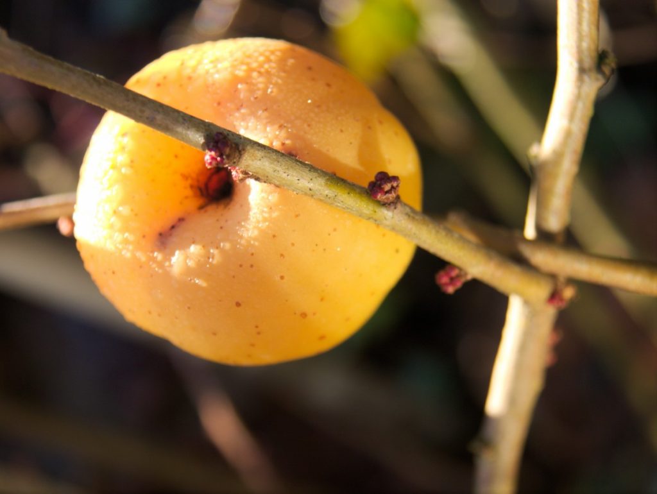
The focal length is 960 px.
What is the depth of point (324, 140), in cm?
11.8
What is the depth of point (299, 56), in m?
0.126
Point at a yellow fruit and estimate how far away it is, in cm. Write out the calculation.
Location: (253, 230)
Endpoints: (119, 309), (376, 99)
Size in pixels = √((376 − 119)² + (309 − 99)²) = 332 px
True size ≈ 4.2 cm
Distance = focal length × true size ÷ size in pixels = 960 × 4.2 ÷ 332 = 12.1 cm
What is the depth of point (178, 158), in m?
0.124
